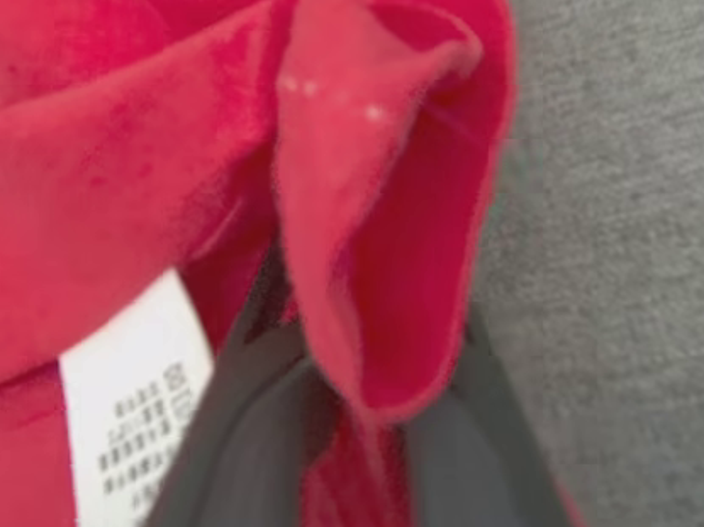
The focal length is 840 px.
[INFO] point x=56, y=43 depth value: 0.116 meters
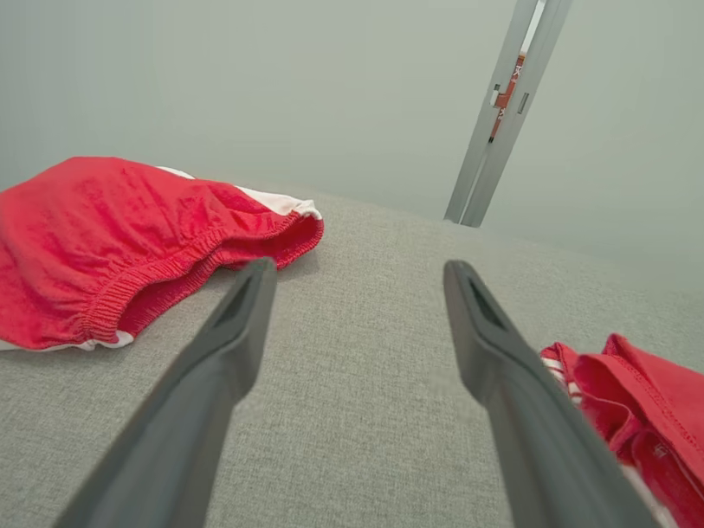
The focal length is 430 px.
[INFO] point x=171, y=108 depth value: 0.792 meters
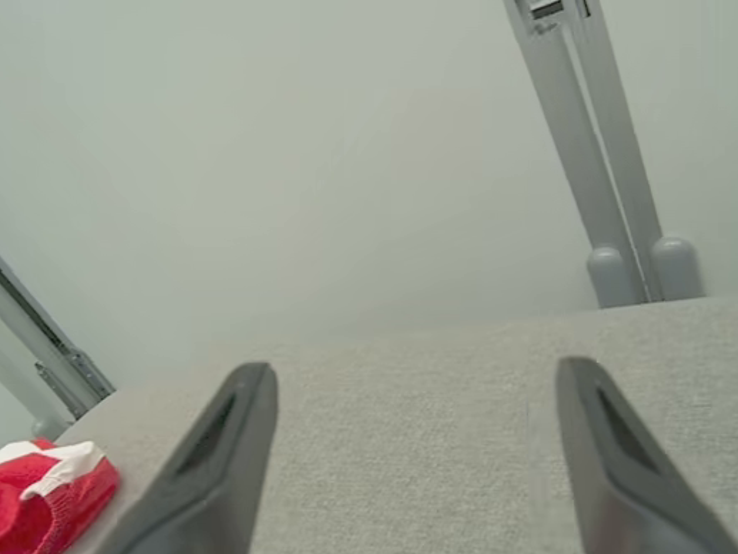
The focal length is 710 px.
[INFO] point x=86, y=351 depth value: 1.340 meters
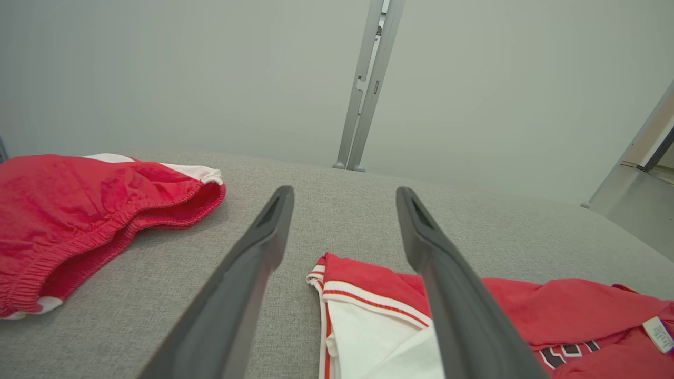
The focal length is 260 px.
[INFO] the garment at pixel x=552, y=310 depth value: 0.256 meters
